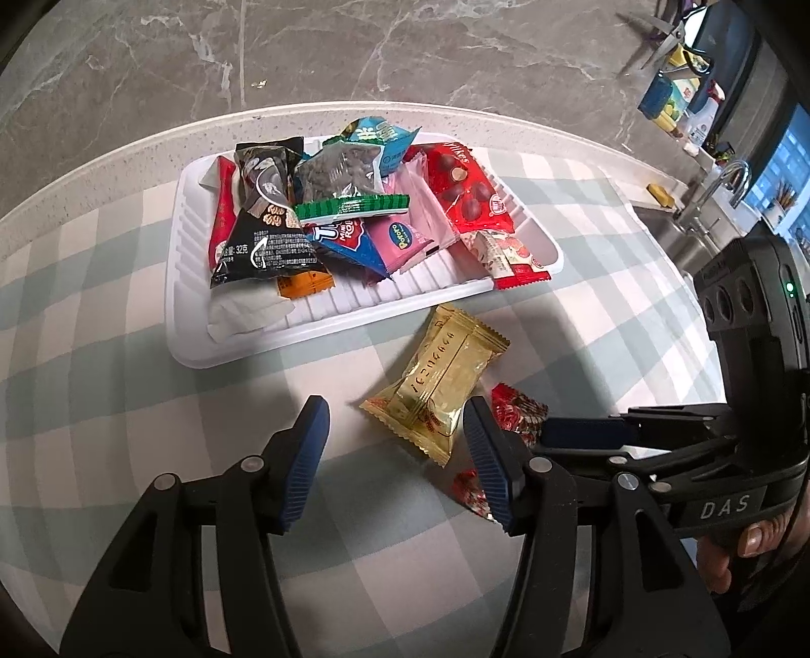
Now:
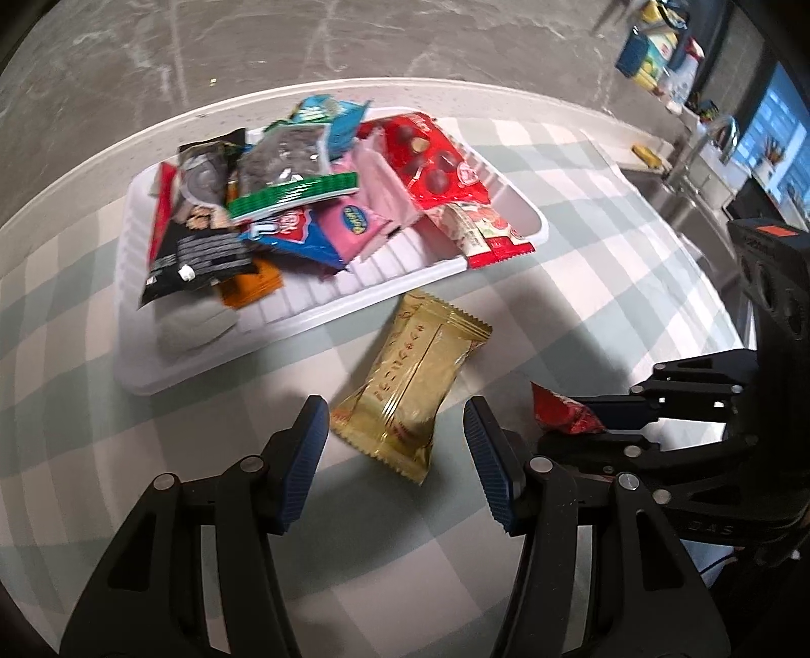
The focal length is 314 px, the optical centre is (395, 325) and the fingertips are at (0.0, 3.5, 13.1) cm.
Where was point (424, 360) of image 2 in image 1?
[453, 363]
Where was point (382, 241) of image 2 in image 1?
[422, 257]
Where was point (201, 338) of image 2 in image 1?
[253, 323]
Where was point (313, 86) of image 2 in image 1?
[363, 105]
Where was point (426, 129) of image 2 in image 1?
[464, 160]
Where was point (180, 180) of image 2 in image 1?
[241, 177]
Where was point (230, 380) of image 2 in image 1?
[277, 364]
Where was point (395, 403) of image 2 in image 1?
[428, 395]
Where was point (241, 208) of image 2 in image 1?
[307, 213]
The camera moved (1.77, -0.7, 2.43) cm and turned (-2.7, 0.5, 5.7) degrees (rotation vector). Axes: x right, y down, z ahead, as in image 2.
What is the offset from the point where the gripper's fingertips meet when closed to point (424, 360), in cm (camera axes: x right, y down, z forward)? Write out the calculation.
Match in image 1: (453, 363)
Lens distortion: small
Corrected for the turn = (453, 363) rotated by (2.7, -0.5, -5.7) degrees = (453, 342)
Parallax in x = 453 - 424 = 29 px
Pixels from centre = 453 - 395 = 58 px
Depth = (focal length · move right - pixels from centre · move ahead) / parallax = (314 · 1.77 - 58 · 2.43) / 29 = (555.78 - 140.94) / 29 = 414.84 / 29 = 14.3 cm
Right of the camera = (x - centre x) · depth / focal length = (424 - 395) · 14.3 / 314 = 1.3 cm
Down from the camera = (y - centre y) · depth / focal length = (360 - 325) · 14.3 / 314 = 1.6 cm
From the fingertips = (right, down, depth) - fingertips = (1.3, 1.6, 14.3) - (0.0, 3.5, 13.1) = (1.3, -1.9, 1.2) cm
Would closing now pinch that exact spot? no
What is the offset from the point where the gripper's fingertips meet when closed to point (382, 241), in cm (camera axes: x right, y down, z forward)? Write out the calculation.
Match in image 1: (422, 257)
Lens distortion: small
Corrected for the turn = (422, 257) rotated by (2.7, -0.5, -5.7) degrees = (412, 239)
Parallax in x = 412 - 382 = 30 px
Pixels from centre = 412 - 395 = 17 px
Depth = (focal length · move right - pixels from centre · move ahead) / parallax = (314 · 1.77 - 17 · 2.43) / 30 = (555.78 - 41.31) / 30 = 514.47 / 30 = 17.1 cm
Right of the camera = (x - centre x) · depth / focal length = (382 - 395) · 17.1 / 314 = -0.7 cm
Down from the camera = (y - centre y) · depth / focal length = (241 - 325) · 17.1 / 314 = -4.6 cm
From the fingertips = (right, down, depth) - fingertips = (-0.7, -4.6, 17.1) - (0.0, 3.5, 13.1) = (-0.7, -8.1, 4.0) cm
Would closing now pinch that exact spot? no
